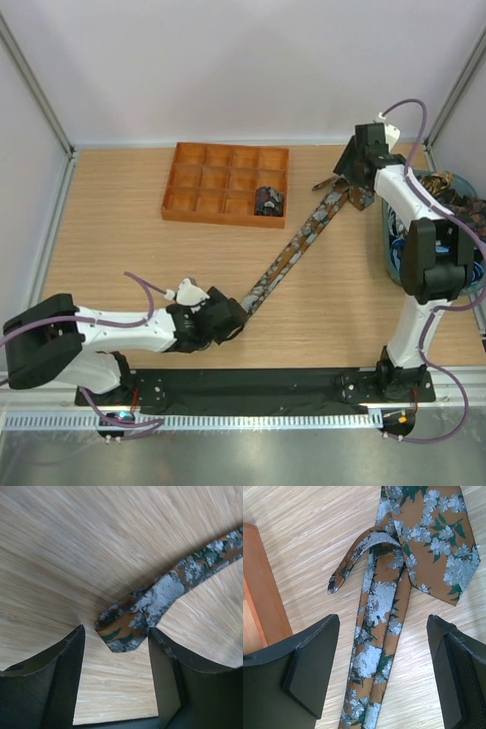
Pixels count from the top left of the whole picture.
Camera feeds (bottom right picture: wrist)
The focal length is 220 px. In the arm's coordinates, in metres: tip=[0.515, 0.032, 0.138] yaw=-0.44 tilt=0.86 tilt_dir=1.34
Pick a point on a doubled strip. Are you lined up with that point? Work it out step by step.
Doubled strip: at (380, 628)
Spot straight below the gripper: (405, 605)
Offset right in the picture ≈ -0.028 m
Offset up in the picture ≈ -0.027 m
Picture right, in the arm's axes = (cos(yaw), sin(yaw)) = (cos(-0.44), sin(-0.44)) = (0.905, -0.426)
Picture up, in the arm's axes = (-sin(yaw), cos(yaw)) = (0.426, 0.905)
Move = offset right × picture right + offset up × picture up = -0.028 × (0.905, -0.426) + (-0.027) × (0.426, 0.905) = (-0.037, -0.013) m
Goal = tip + move = (0.515, 0.032) + (-0.037, -0.013) = (0.478, 0.019) m
Distance to move = √((-0.037)² + (-0.013)²) = 0.039 m
Lined up (within 0.02 m)? 0.039 ≥ 0.02, so no
